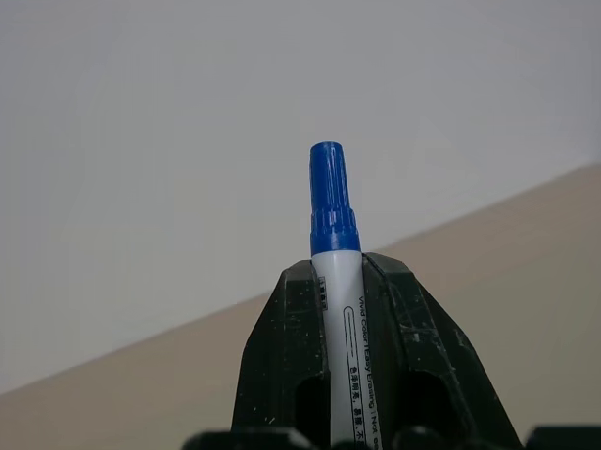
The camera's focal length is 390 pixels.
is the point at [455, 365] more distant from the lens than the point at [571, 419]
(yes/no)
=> No
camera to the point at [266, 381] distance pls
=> 6.2 cm
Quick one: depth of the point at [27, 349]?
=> 53.7 cm
